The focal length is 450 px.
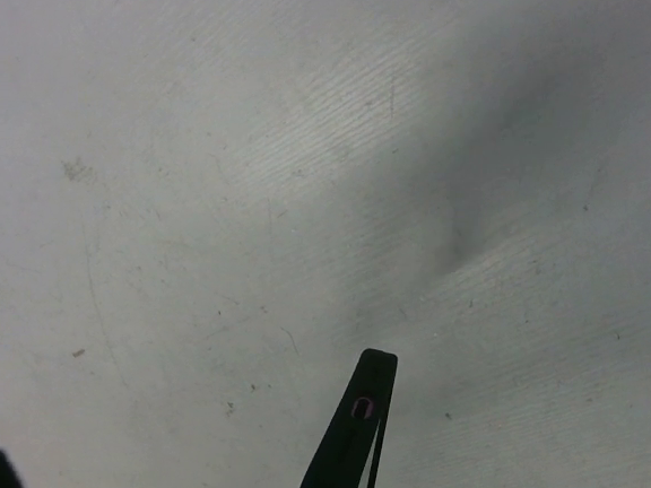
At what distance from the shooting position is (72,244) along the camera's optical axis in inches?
10.06

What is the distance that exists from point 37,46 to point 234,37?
94 millimetres

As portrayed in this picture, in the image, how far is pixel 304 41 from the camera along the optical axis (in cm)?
18.3

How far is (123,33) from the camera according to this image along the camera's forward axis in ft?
0.635

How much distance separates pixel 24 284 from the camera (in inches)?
10.95

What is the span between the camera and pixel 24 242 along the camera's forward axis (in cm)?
26.2

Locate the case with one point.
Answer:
[349, 446]

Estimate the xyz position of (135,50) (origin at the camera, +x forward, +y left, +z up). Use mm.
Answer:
(196, 85, 86)

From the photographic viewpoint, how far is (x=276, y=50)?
0.187 metres

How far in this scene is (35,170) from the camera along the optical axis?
9.29 inches

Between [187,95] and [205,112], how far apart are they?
11mm

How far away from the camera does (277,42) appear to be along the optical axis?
0.609 ft

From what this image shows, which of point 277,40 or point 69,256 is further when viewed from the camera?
point 69,256

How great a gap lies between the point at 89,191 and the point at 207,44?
0.342 ft

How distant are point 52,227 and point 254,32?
0.163 metres

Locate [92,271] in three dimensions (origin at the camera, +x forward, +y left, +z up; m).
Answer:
(0.261, 0.136, -0.016)

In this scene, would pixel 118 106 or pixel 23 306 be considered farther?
pixel 23 306
